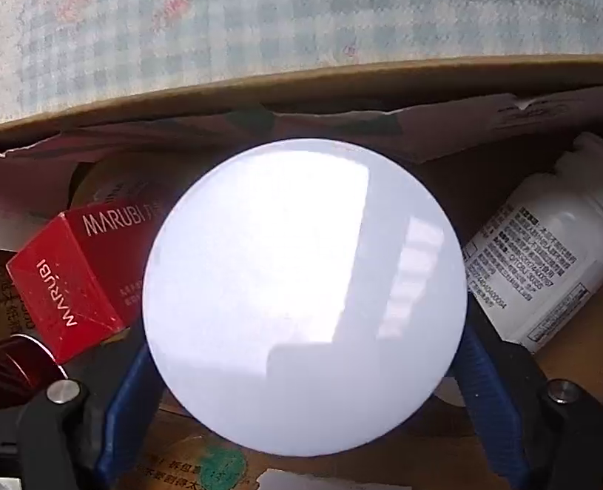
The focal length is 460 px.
The surface at [189, 69] sits 21.1cm from the camera.
The camera is separated from the surface at [527, 141] by 16.2cm.
From where the picture was taken, the surface at [194, 338] is about 8.9cm away.
Of the surface at [513, 403] and the surface at [123, 319], the one in front from the camera's view is the surface at [513, 403].
Along the optical axis, the surface at [534, 212] lies beyond the surface at [197, 259] by 4.6cm.
The surface at [513, 403] and the surface at [194, 338] are 6.3cm apart.
